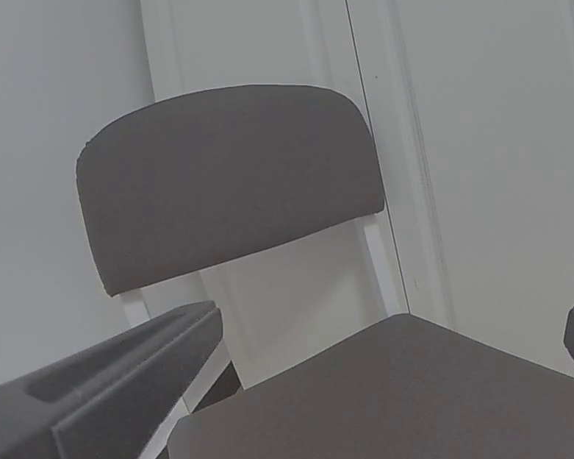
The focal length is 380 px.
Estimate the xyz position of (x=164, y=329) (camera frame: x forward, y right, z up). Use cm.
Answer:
(9.1, -2.9, -2.4)

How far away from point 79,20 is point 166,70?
1.049ft

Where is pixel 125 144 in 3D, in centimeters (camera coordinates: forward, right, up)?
(42.7, -18.7, 8.8)

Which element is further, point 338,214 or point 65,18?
point 65,18

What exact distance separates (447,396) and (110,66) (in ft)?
3.099

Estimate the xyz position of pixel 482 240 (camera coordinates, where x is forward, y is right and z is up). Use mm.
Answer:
(560, 304, -29)

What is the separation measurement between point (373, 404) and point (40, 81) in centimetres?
80.0

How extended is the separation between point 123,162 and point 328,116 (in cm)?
26.9

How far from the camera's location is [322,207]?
0.512 m

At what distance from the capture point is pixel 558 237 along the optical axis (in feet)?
1.673

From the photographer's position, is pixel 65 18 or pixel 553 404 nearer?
pixel 553 404

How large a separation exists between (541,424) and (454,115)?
41.7 centimetres

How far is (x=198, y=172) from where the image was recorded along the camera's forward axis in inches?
17.90

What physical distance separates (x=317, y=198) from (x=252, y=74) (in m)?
0.254

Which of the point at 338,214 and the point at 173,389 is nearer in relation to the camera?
the point at 173,389

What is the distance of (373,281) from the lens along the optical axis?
1.956 feet

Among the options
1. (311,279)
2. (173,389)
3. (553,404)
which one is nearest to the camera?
(173,389)

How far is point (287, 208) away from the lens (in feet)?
1.625

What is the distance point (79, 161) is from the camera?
1.377 ft

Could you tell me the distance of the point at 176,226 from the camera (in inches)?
17.74

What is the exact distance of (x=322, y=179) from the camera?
1.669 ft

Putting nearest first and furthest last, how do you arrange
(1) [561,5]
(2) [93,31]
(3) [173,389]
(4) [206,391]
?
(3) [173,389] → (1) [561,5] → (2) [93,31] → (4) [206,391]

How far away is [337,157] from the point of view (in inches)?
20.25
